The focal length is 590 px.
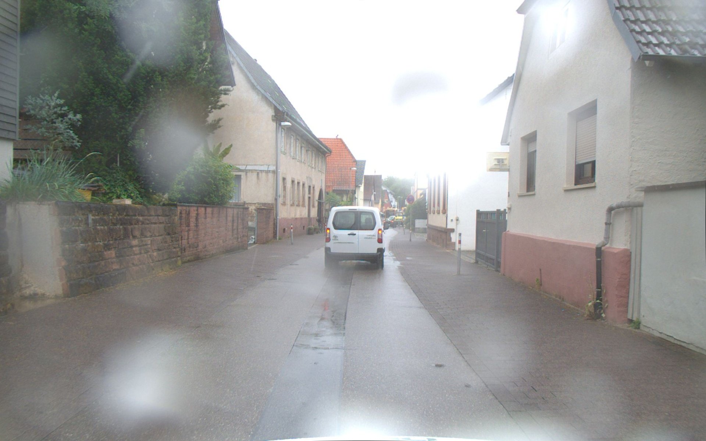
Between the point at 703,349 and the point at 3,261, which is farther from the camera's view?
the point at 3,261

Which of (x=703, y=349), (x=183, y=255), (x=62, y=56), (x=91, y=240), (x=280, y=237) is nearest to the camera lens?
(x=703, y=349)

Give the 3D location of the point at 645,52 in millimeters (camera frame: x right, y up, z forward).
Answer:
(3728, 2042, 7731)

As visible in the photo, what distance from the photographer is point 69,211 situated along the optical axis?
368 inches

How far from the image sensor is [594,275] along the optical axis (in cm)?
924

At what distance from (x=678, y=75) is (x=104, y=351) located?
8.02 m

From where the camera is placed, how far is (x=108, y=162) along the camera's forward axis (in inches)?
499

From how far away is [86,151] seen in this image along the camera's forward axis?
1251cm

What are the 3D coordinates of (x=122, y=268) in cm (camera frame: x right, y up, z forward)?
(-445, -92, 1119)

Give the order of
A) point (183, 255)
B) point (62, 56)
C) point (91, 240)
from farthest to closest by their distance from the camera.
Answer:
1. point (183, 255)
2. point (62, 56)
3. point (91, 240)

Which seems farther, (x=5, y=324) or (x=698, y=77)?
(x=698, y=77)

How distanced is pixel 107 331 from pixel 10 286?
1643mm

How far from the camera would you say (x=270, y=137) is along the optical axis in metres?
33.7

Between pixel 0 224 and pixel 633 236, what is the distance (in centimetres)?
848

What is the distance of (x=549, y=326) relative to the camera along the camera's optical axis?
819 cm

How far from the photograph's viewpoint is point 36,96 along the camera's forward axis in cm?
1206

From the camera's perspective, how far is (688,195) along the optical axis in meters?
6.95

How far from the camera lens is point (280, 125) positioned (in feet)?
109

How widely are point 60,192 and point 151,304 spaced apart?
2409 millimetres

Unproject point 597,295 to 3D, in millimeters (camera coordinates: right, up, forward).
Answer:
(3717, -1166, 9241)

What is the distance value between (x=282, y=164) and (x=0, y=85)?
1016 inches

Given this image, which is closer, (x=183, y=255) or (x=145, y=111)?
(x=145, y=111)

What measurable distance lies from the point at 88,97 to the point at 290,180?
84.0 ft
